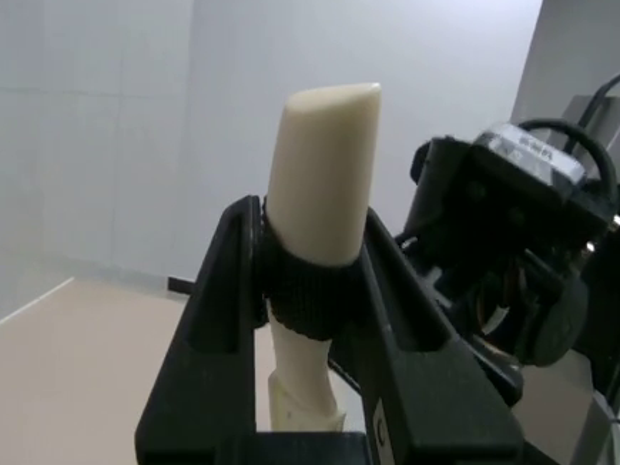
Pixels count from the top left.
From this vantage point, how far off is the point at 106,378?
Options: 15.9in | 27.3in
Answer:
27.3in
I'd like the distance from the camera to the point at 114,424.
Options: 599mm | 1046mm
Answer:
599mm
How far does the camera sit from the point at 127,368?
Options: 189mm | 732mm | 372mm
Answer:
732mm
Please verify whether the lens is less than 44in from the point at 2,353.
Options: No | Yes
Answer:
Yes
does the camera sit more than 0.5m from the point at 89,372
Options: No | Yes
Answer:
Yes
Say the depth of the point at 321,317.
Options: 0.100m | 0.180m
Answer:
0.100m
